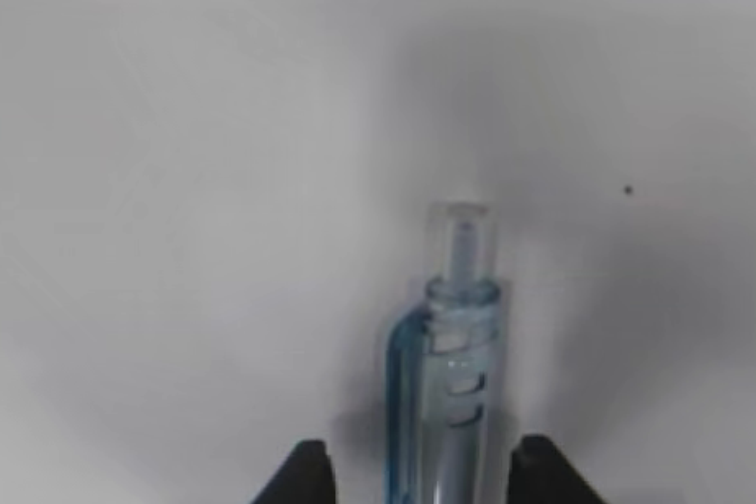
| the pen at pixel (450, 421) distance from fingertips | 9 mm |
